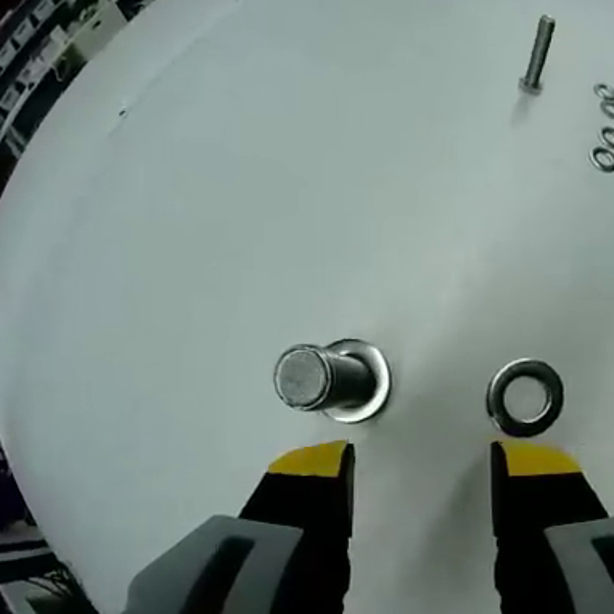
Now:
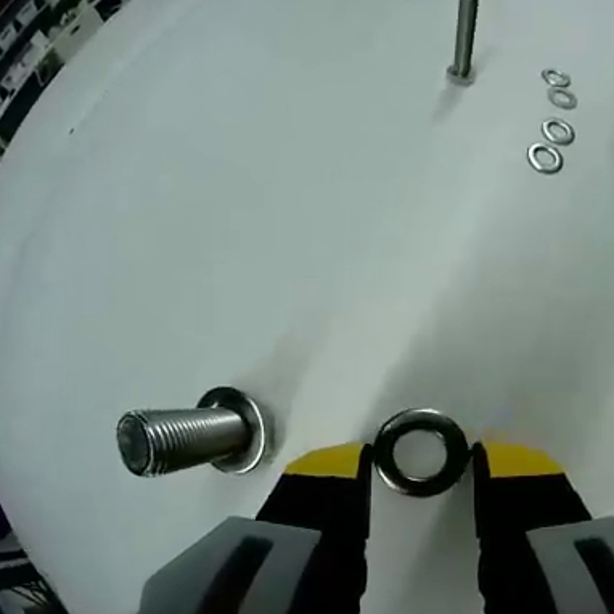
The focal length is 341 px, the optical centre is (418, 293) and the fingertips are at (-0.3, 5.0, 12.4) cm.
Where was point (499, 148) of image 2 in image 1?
[566, 151]
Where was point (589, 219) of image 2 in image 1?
out of view
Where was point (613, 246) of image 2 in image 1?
out of view
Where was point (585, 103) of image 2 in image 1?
out of view
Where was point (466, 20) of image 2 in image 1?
[543, 40]
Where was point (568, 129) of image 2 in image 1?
out of view
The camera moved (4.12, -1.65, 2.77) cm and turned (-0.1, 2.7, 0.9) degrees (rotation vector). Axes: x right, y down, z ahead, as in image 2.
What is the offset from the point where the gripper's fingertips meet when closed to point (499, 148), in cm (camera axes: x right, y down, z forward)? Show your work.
Match in image 1: (566, 151)
Lens distortion: too large to triangulate
Estimated depth ~ 16.0 cm
Right of the camera ~ 4.1 cm
Down from the camera ~ -7.4 cm
From the fingertips = (right, down, depth) - fingertips = (4.1, -7.4, 16.0) - (-0.3, 5.0, 12.4) = (4.4, -12.4, 3.6) cm
Is that point where the fingertips would close? no
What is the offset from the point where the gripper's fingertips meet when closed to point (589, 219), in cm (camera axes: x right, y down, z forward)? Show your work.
Match in image 1: out of view, so can't triangulate
Estimated depth ~ 14.9 cm
Right of the camera ~ 8.3 cm
Down from the camera ~ -3.6 cm
From the fingertips = (right, down, depth) - fingertips = (8.3, -3.6, 14.9) - (-0.3, 5.0, 12.4) = (8.6, -8.6, 2.5) cm
Is that point where the fingertips would close? no
